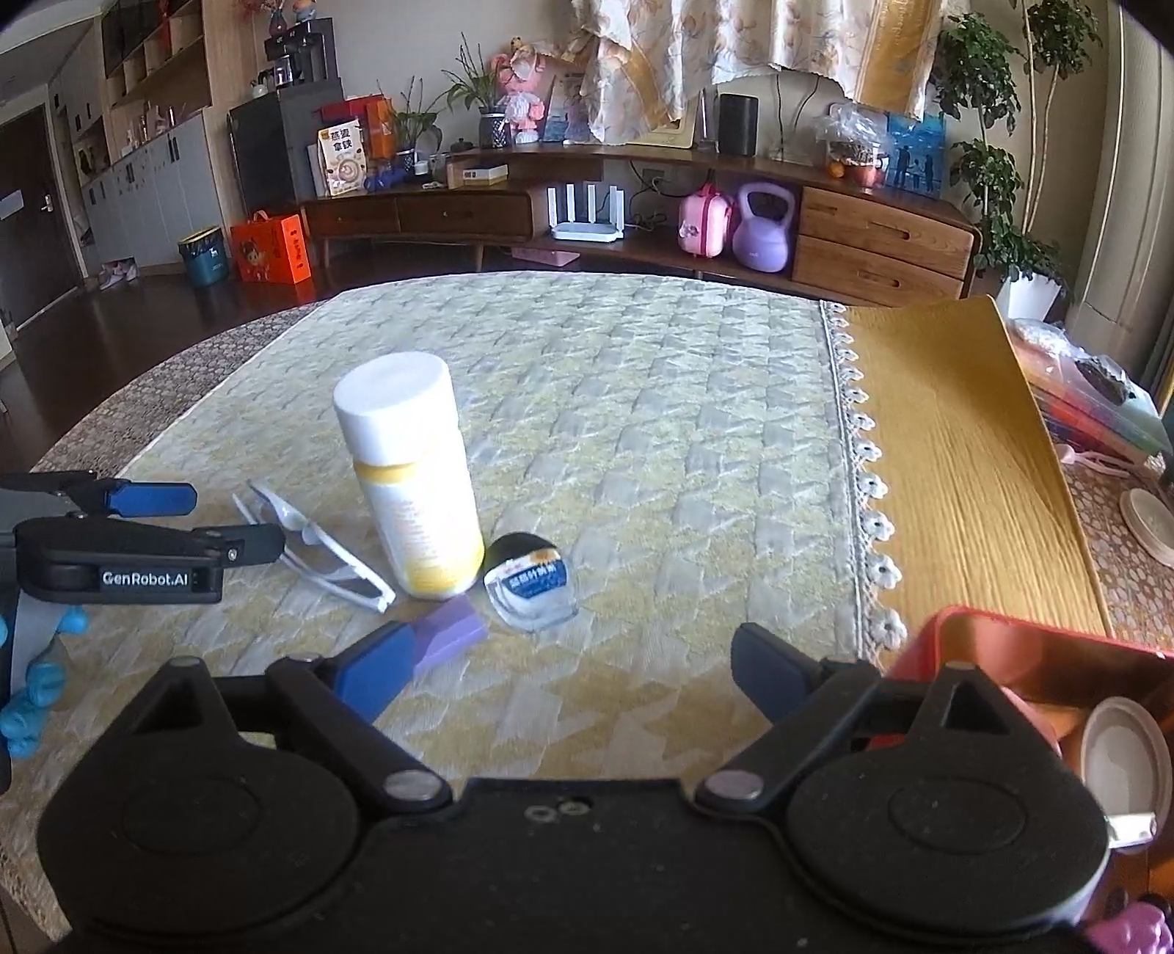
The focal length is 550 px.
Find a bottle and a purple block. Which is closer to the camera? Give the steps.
Bottle: pixel (412, 478), depth ≈ 19.2 cm
Purple block: pixel (452, 639), depth ≈ 21.3 cm
Comparison: 19.2 < 21.3
Closer to the camera: bottle
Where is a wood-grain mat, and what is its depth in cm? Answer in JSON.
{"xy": [962, 470], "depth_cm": 30.1}
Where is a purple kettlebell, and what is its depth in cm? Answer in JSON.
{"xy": [764, 228], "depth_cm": 133.6}
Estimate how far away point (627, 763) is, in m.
0.18
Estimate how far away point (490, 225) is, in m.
1.68
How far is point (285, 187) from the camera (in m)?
1.86
